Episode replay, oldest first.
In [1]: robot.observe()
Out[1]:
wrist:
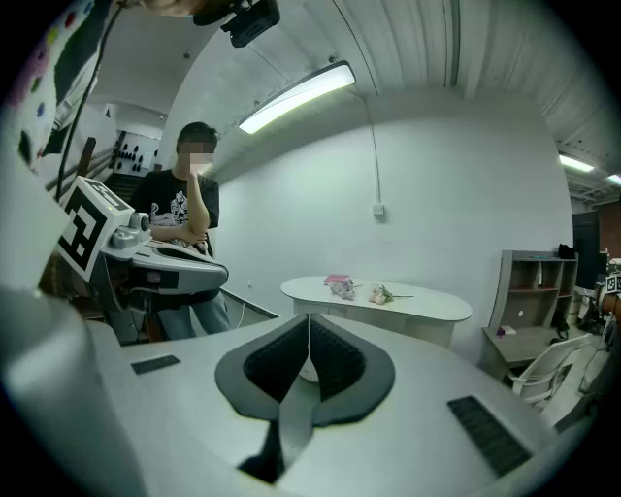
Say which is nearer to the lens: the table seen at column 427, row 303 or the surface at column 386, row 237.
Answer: table seen at column 427, row 303
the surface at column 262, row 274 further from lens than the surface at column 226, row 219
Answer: no
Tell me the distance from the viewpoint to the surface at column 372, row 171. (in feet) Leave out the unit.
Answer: 3.7
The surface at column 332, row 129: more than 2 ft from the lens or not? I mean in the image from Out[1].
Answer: yes
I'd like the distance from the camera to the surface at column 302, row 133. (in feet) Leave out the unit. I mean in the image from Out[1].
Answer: 5.1
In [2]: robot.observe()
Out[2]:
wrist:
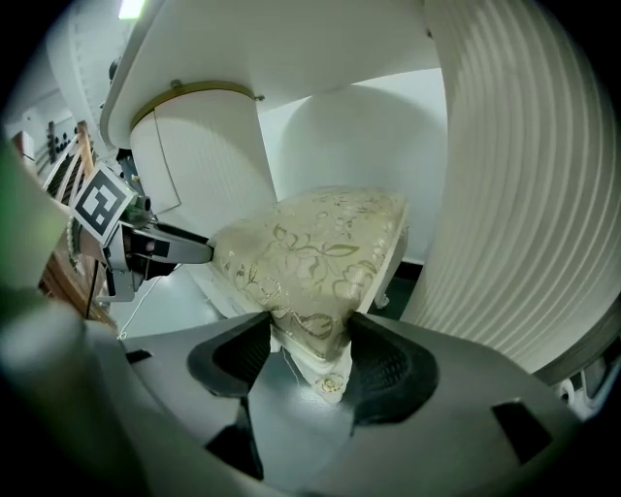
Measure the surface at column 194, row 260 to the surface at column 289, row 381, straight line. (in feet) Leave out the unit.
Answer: 1.5
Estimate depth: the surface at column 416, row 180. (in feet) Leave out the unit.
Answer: 1.3
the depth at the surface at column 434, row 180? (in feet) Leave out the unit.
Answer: 1.2
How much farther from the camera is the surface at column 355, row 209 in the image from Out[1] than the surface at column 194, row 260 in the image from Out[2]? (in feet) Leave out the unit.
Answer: 3.5
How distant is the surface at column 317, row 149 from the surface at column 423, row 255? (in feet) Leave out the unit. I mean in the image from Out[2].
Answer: 2.0
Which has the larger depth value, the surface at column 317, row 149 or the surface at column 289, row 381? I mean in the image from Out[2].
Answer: surface at column 317, row 149
